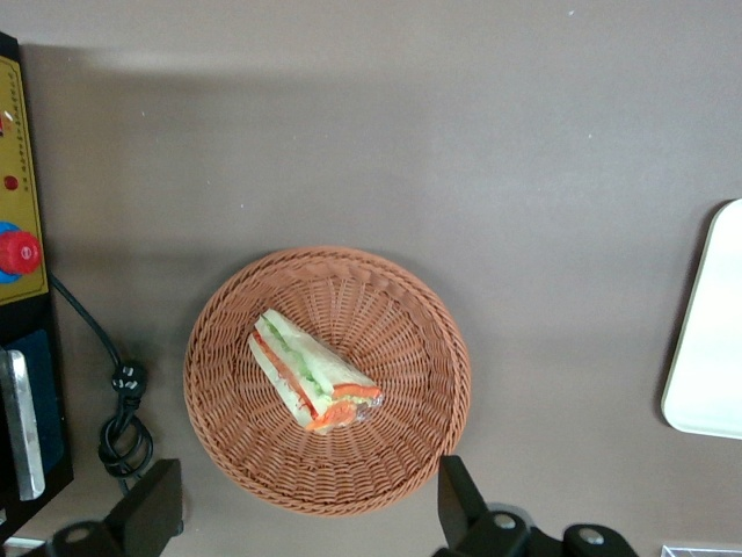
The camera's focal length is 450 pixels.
Prompt: What does the basket at (348,464) measure across (centimetres)?
Response: 29.2

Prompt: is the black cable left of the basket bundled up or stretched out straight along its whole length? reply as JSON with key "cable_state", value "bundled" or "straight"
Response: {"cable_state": "bundled"}

Prompt: how far is the tray at (708,349) from the basket at (348,464) in real life
In centimetres, please.
Response: 42.0

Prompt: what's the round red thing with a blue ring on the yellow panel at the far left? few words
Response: a red push button

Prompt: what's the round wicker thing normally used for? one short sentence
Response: It's used for holding or serving food and other small items.

